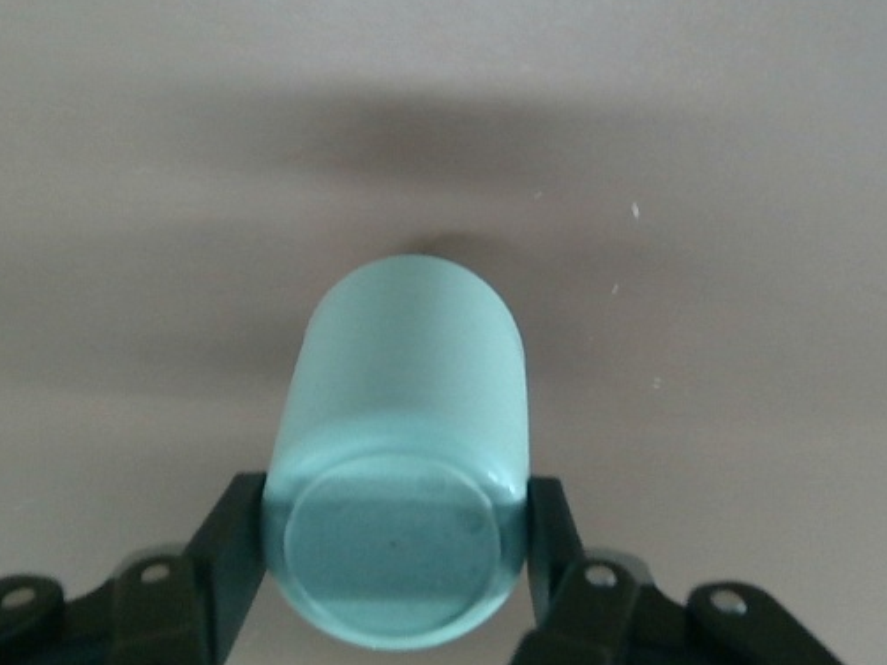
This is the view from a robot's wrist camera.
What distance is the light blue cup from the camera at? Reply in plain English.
The light blue cup sits 13.6cm from the camera.
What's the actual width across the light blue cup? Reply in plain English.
To grasp the light blue cup, the gripper must open about 5.4cm.
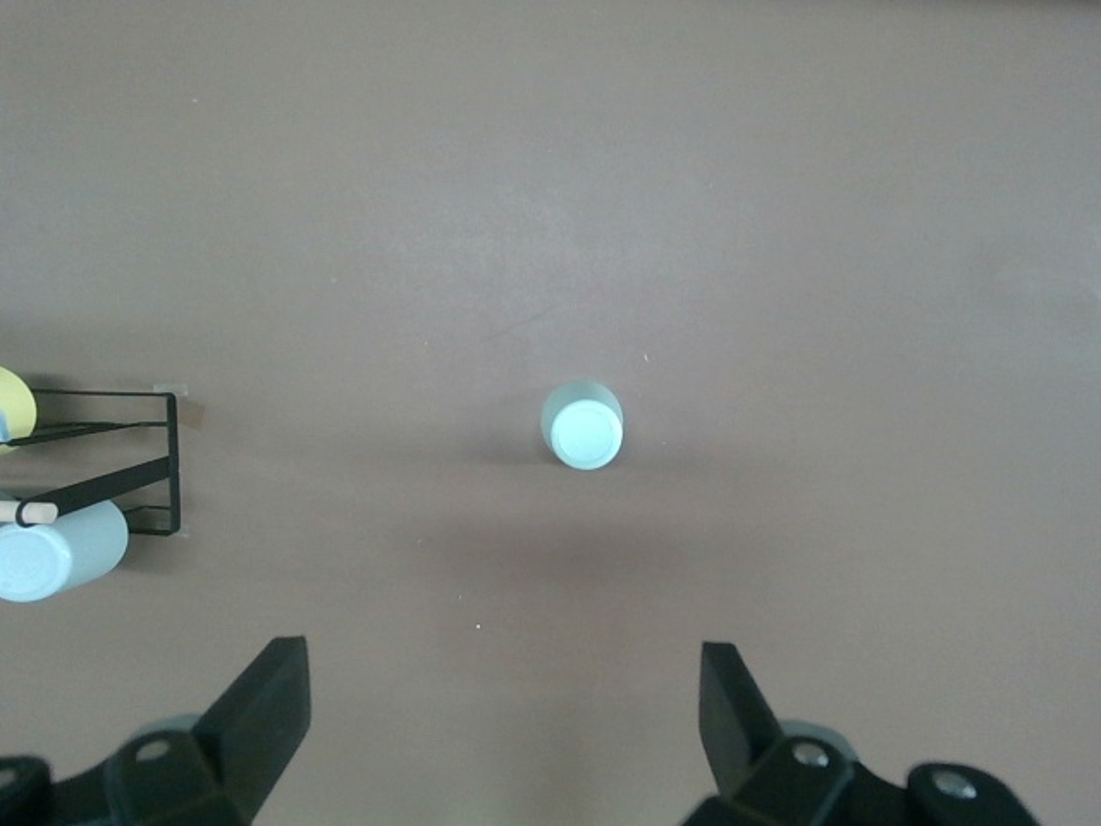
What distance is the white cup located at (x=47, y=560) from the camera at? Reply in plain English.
The white cup located at (x=47, y=560) sits 45.4cm from the camera.
